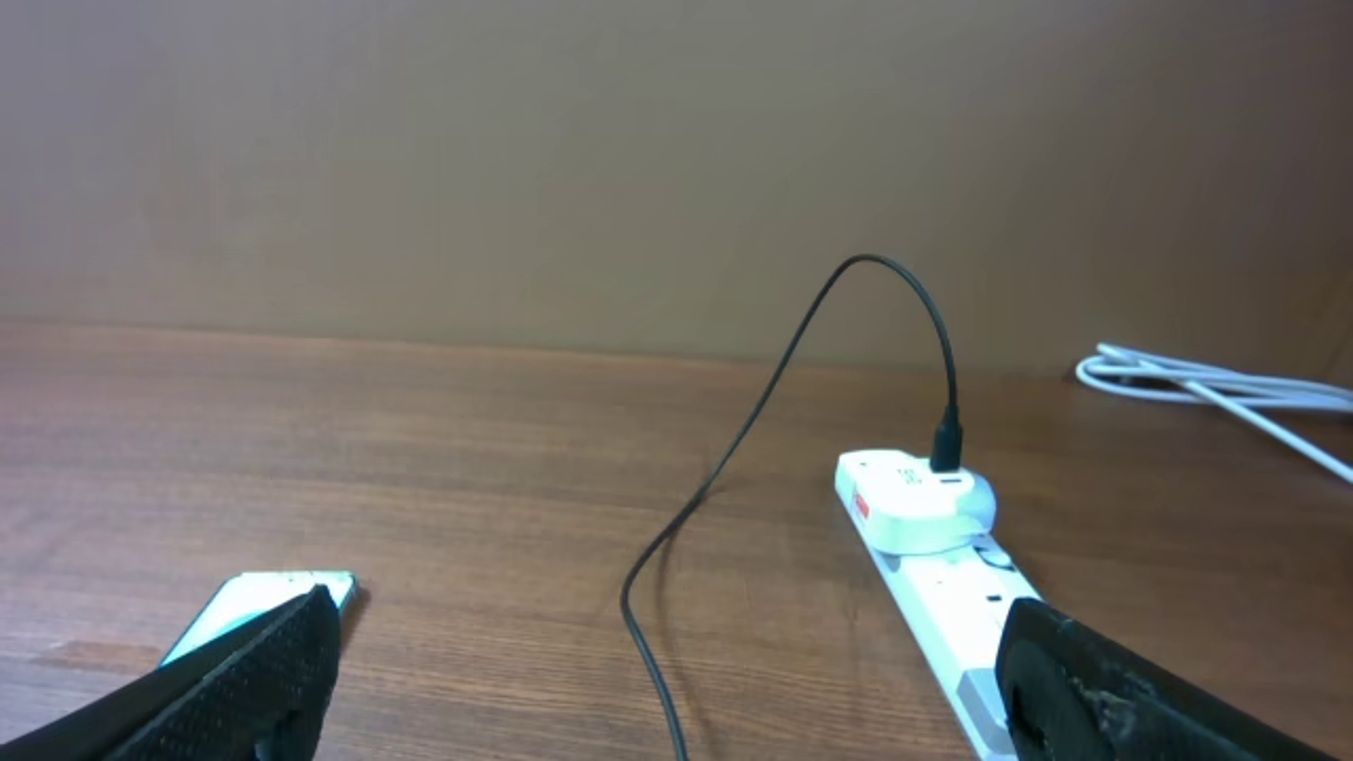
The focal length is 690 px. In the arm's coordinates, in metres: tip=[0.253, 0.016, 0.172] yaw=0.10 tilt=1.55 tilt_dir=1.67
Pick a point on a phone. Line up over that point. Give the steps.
Phone: at (250, 592)
Going straight down, the gripper lands: below the picture
Offset right in the picture ≈ -0.206 m
Offset up in the picture ≈ 0.191 m
Picture right, in the arm's axes = (cos(yaw), sin(yaw)) = (cos(0.10), sin(0.10)) = (0.995, 0.100)
Picture up, in the arm's axes = (-sin(yaw), cos(yaw)) = (-0.100, 0.995)
Move = offset right × picture right + offset up × picture up = -0.206 × (0.995, 0.100) + 0.191 × (-0.100, 0.995) = (-0.224, 0.169) m
New position = tip + move = (0.253, 0.016) + (-0.224, 0.169) = (0.029, 0.185) m
Distance to move = √((-0.224)² + 0.169²) = 0.281 m
Lined up already (within 0.02 m)? 0.281 ≥ 0.02, so no
